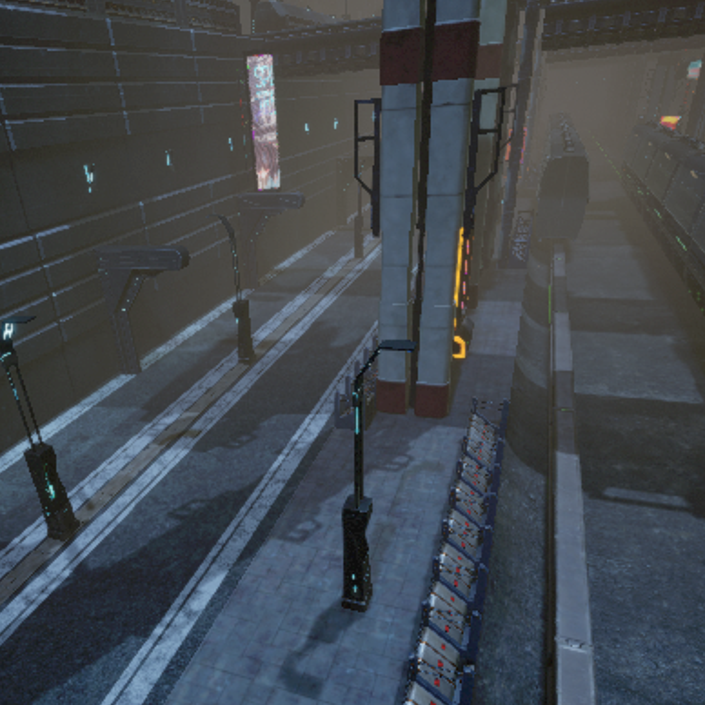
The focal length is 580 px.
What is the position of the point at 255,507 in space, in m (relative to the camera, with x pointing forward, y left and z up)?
(14.38, 2.53, -4.04)

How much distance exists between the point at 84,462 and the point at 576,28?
2854cm

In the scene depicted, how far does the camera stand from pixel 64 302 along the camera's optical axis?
19.4 m

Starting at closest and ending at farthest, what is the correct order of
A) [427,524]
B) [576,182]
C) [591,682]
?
[591,682] < [427,524] < [576,182]

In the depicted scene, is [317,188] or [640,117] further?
[640,117]

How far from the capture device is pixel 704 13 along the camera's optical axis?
29166 millimetres

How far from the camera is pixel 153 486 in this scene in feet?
50.1

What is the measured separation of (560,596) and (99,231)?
1879 cm

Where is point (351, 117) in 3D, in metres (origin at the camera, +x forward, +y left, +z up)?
(51.68, 0.55, 18.72)

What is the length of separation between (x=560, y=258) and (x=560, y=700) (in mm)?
31368

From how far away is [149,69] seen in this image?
23.8 metres

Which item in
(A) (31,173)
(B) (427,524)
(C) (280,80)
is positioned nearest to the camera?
(B) (427,524)

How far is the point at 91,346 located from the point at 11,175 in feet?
20.6

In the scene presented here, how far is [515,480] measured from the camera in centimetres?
1666

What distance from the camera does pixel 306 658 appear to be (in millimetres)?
10066

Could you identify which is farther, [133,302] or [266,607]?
[133,302]

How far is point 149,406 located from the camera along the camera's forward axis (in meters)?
19.9

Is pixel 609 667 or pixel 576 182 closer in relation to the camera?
pixel 609 667

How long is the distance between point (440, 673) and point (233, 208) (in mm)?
26678

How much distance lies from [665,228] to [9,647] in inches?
1486

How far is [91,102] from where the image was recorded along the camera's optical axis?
2056cm

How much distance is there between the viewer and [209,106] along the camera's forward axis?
93.5ft

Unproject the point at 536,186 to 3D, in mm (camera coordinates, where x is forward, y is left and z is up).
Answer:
(61670, -16974, 15134)
